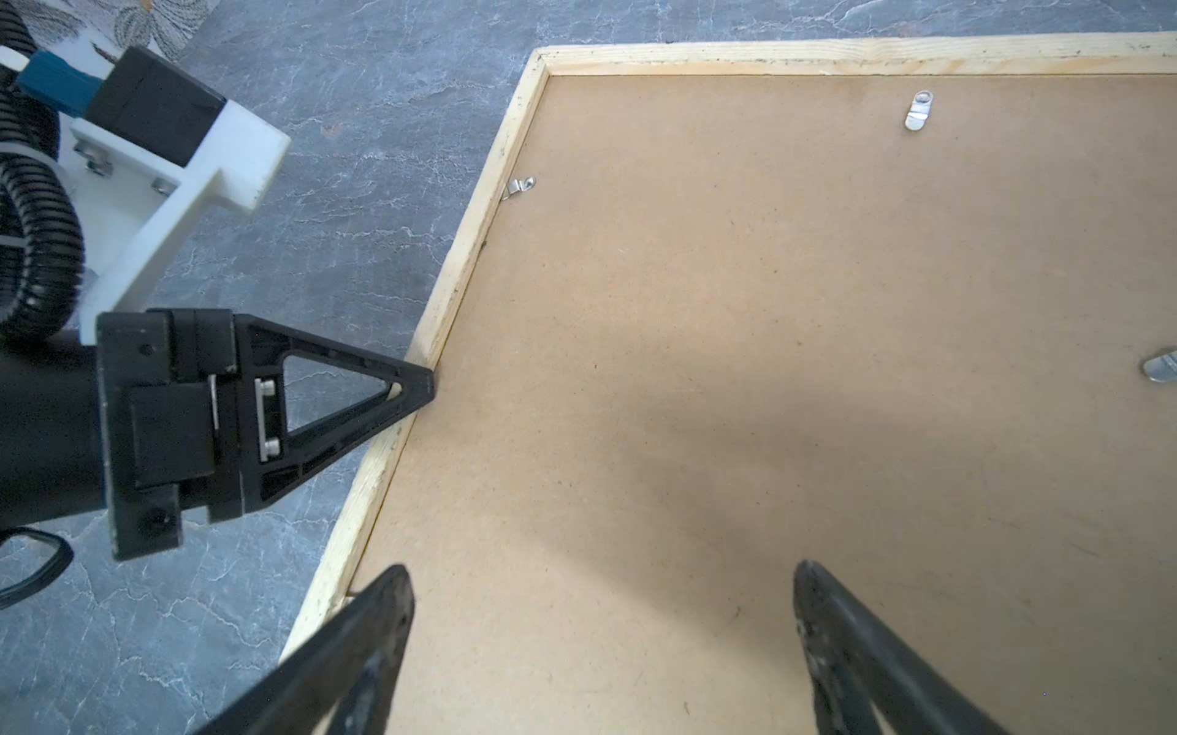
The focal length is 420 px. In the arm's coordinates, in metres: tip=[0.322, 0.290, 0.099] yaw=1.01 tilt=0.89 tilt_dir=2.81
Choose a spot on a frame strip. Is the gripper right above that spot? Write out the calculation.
Frame strip: pixel (446, 299)
Where the gripper would land: (653, 565)
Offset right in the picture ≈ -0.106 m
Offset up in the picture ≈ 0.124 m
Picture right, in the arm's axes = (cos(yaw), sin(yaw)) = (cos(1.01), sin(1.01)) = (0.532, 0.847)
Picture up, in the arm's axes = (-sin(yaw), cos(yaw)) = (-0.847, 0.532)
Move = offset right · picture right + offset up · picture up = -0.106 · (0.532, 0.847) + 0.124 · (-0.847, 0.532) = (-0.161, -0.024) m
Goal = tip + move = (0.322, 0.290) + (-0.161, -0.024) = (0.161, 0.266) m
Length of the move = √((-0.161)² + (-0.024)²) = 0.163 m
Lined up (within 0.02 m)? 0.163 ≥ 0.02, so no
